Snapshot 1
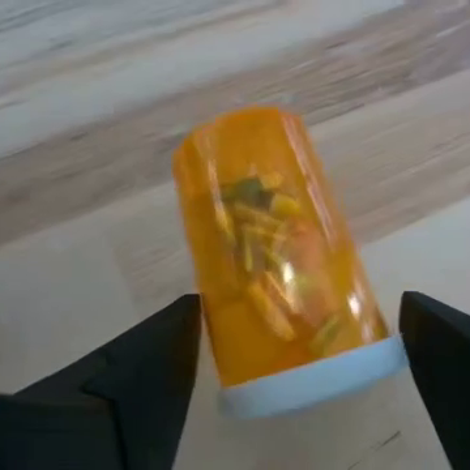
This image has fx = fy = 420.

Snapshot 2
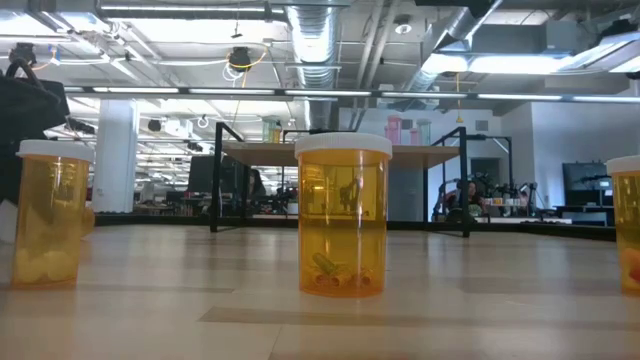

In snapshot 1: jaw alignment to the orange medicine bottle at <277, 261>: Left by 7 mm, then up by 19 mm.
